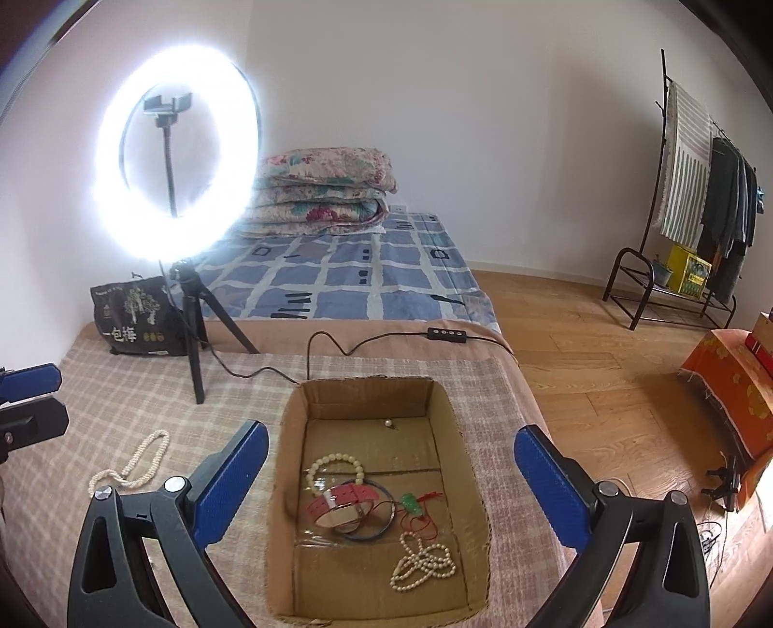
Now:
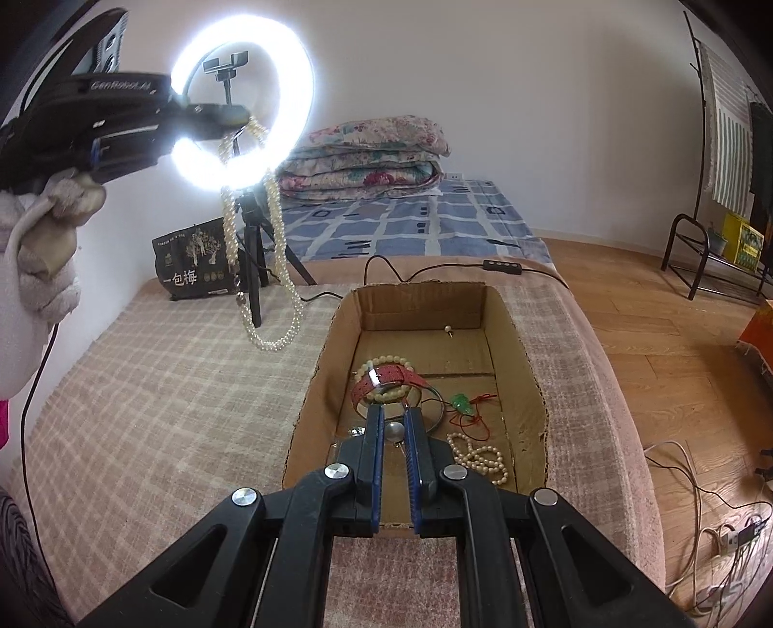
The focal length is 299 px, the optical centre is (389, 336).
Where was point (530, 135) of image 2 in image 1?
[479, 169]
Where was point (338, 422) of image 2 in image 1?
[297, 525]
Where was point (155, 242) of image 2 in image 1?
[93, 290]
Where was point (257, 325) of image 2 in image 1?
[201, 401]
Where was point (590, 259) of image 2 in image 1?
[531, 293]
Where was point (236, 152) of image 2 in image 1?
[173, 214]
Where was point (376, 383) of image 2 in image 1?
[332, 505]
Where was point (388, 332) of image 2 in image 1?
[334, 422]
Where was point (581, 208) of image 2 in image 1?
[525, 242]
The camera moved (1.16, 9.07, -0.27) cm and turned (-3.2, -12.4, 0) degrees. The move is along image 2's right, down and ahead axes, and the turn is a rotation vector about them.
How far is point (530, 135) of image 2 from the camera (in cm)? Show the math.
In image 1: (479, 169)
Lens distortion: too large to triangulate
Estimated depth ≈ 112.8 cm
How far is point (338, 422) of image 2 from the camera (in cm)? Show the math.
In image 1: (297, 525)
Lens distortion: too large to triangulate
Estimated depth ≈ 26.8 cm
